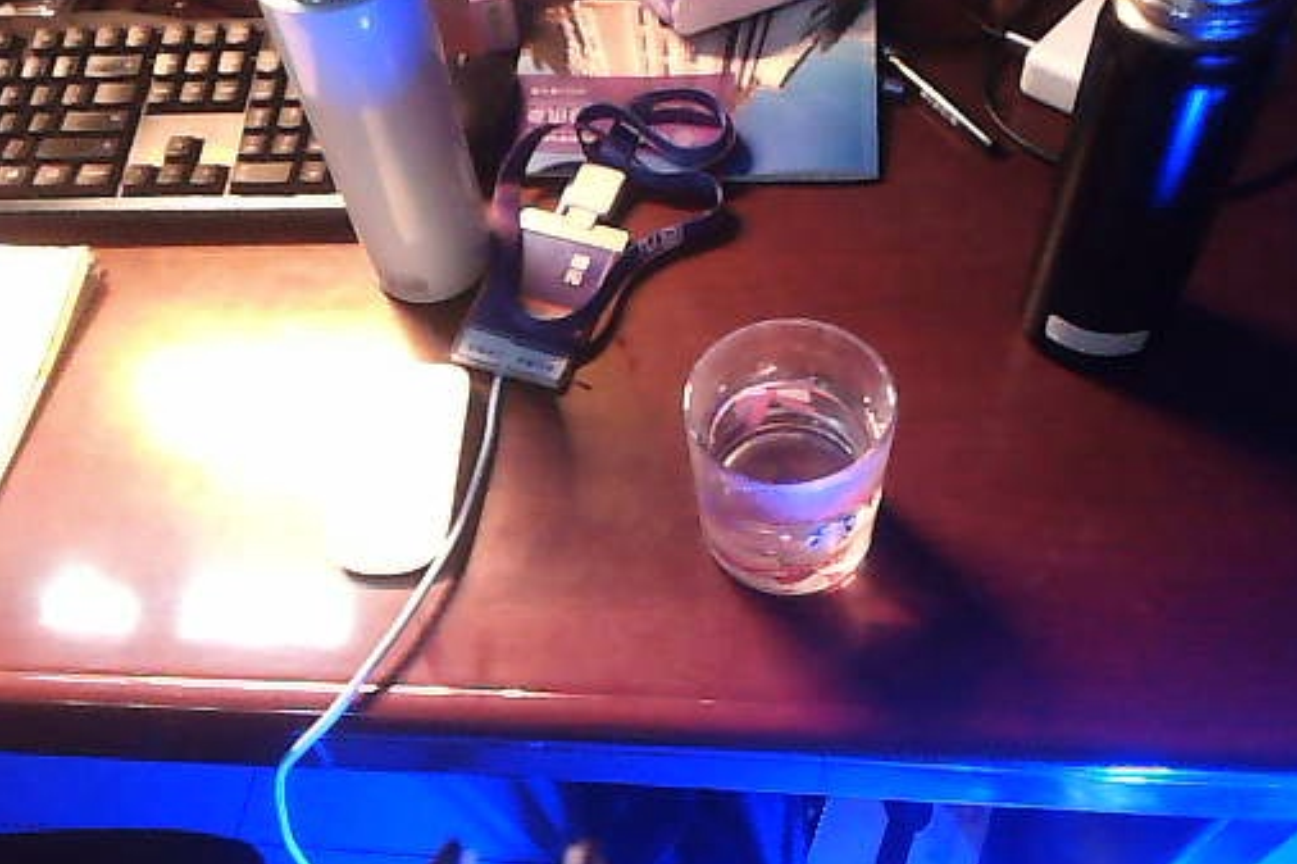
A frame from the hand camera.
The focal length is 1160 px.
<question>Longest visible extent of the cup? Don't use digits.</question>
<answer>twelve centimetres</answer>
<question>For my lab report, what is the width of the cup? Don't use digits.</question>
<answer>seven centimetres</answer>
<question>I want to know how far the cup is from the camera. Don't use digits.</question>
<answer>forty-seven centimetres</answer>
